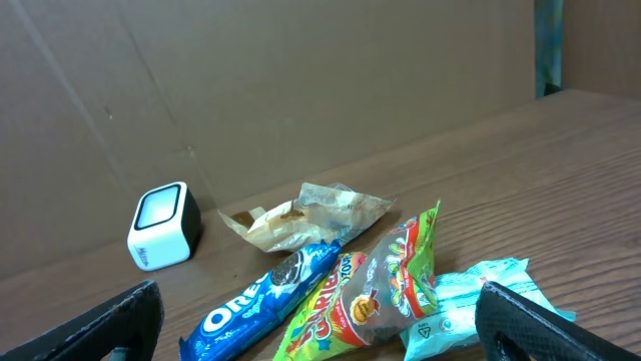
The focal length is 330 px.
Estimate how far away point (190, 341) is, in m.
0.304
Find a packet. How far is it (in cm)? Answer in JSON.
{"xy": [355, 312], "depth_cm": 25.3}
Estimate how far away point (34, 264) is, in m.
0.668
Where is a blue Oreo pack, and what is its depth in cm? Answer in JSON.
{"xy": [241, 321], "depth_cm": 31.1}
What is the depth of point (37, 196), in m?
0.613
